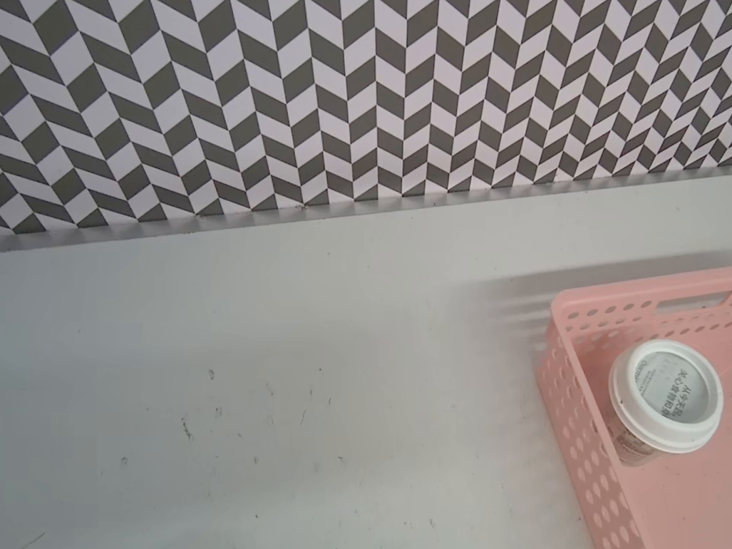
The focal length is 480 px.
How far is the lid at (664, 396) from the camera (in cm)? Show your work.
True span ≈ 7.2 cm
Endpoints: (651, 445), (680, 343)
Apparent span = √((680 − 651)² + (445 − 343)²) = 106 px
Depth = focal length × true span / apparent span = 480 × 7.2 / 106 = 32.6 cm
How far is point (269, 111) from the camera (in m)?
0.405
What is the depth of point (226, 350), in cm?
38.0
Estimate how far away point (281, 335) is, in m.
0.393
